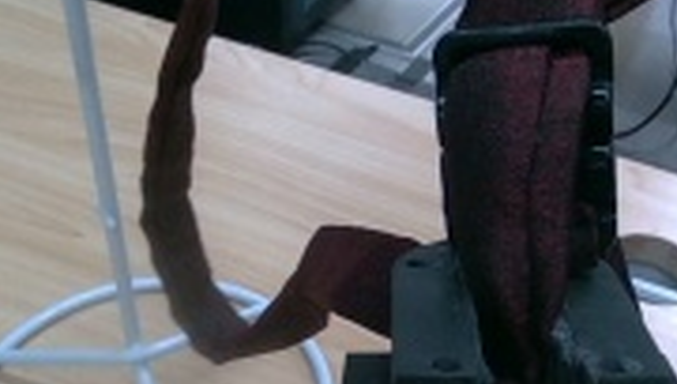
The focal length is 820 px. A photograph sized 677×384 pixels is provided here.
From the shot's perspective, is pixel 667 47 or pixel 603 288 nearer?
pixel 603 288

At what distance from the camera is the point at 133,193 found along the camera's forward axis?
0.408 meters

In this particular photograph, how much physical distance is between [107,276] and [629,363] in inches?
12.35

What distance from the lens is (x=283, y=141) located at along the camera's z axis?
445mm

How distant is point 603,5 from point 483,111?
0.019 meters

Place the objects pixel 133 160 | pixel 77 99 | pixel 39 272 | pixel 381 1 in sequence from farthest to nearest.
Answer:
pixel 381 1 > pixel 77 99 > pixel 133 160 > pixel 39 272

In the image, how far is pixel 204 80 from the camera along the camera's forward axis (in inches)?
19.44

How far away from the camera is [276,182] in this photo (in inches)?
16.41

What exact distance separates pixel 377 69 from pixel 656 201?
1.331 m

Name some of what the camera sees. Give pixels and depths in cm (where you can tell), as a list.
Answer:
- black buckle [528, 39]: 9.1 cm
- looped strap [186, 175]

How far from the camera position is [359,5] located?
6.383 ft

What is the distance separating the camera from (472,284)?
0.091 meters

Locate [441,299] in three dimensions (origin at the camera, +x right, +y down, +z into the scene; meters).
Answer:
(0.012, 0.012, 0.091)

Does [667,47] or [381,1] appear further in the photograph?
[381,1]

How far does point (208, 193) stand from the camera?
1.341 ft

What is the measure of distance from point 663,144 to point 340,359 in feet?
4.818

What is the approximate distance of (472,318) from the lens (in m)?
0.087

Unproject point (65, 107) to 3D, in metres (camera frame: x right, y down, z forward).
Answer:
(-0.146, -0.044, 0.468)
